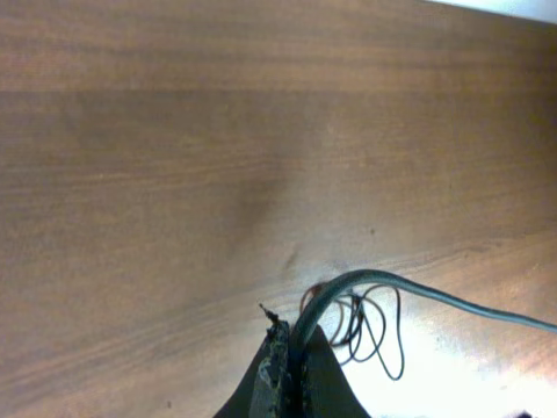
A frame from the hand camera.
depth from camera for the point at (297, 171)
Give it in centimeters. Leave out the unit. 46.7
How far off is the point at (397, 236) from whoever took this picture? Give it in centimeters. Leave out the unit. 53.5
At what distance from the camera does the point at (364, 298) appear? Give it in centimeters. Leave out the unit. 50.4
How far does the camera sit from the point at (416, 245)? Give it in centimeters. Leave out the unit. 55.0
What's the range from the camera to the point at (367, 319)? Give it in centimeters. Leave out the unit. 50.5
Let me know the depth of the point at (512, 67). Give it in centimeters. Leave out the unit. 67.8
